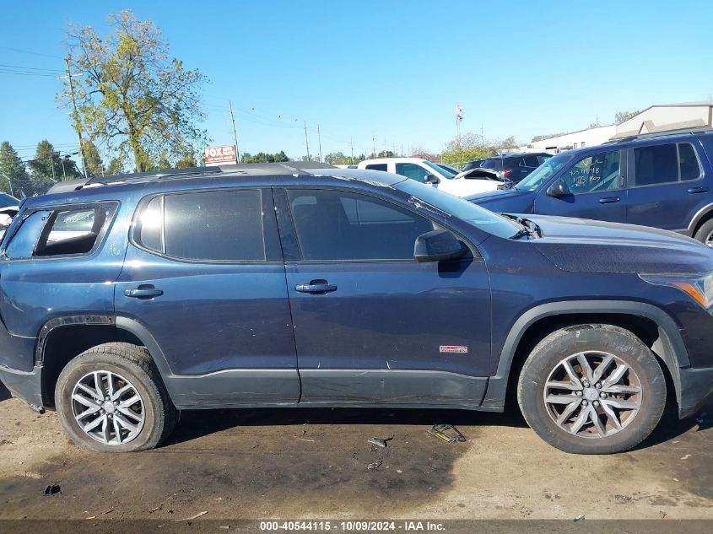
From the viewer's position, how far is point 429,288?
10.8 ft

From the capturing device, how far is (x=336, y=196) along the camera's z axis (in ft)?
11.7

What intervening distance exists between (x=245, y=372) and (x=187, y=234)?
0.98m

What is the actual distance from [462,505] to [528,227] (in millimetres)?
2015

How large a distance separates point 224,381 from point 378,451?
1.11 metres

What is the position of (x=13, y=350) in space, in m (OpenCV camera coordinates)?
(-2.38, 0.58, 3.80)

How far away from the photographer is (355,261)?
3410mm

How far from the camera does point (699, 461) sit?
3244 mm

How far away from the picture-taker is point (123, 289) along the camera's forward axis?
3549mm

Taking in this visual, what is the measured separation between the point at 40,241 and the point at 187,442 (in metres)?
1.78

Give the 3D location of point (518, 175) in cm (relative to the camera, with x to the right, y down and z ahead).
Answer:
(556, -313, 1873)

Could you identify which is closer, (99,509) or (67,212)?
(99,509)

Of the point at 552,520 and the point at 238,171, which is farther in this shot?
the point at 238,171

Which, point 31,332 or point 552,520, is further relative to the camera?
point 31,332

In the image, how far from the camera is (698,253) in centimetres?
343

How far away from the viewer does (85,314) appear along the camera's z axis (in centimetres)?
361

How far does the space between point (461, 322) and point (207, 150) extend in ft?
80.5

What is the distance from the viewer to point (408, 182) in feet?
13.1

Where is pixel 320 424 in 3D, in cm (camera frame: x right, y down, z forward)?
(-27, 117, 404)

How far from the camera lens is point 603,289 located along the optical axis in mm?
3178

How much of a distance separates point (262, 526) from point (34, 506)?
1.47 meters
